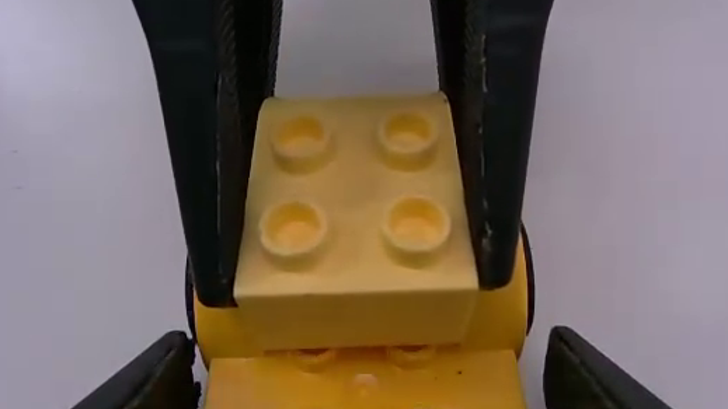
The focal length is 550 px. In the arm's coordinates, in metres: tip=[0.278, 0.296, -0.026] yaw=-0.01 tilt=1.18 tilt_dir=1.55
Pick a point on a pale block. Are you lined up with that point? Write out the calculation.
Pale block: pixel (355, 198)
Where the gripper would land, going straight down: (371, 363)
Gap right in the picture: about -0.003 m
Gap up in the picture: about 0.014 m
Picture right, in the arm's axes = (cos(yaw), sin(yaw)) = (cos(-0.01), sin(-0.01)) = (1.000, -0.010)
Picture up, in the arm's axes = (-sin(yaw), cos(yaw)) = (0.010, 1.000)
Move = gap right * picture right + gap up * picture up = -0.003 * (1.000, -0.010) + 0.014 * (0.010, 1.000) = (-0.003, 0.014) m
Goal = tip + move = (0.278, 0.296) + (-0.003, 0.014) = (0.275, 0.310) m
Length of the move = sqrt((-0.003)^2 + 0.014^2) = 0.014 m
Lined up (within 0.02 m)? 0.014 < 0.02, so yes
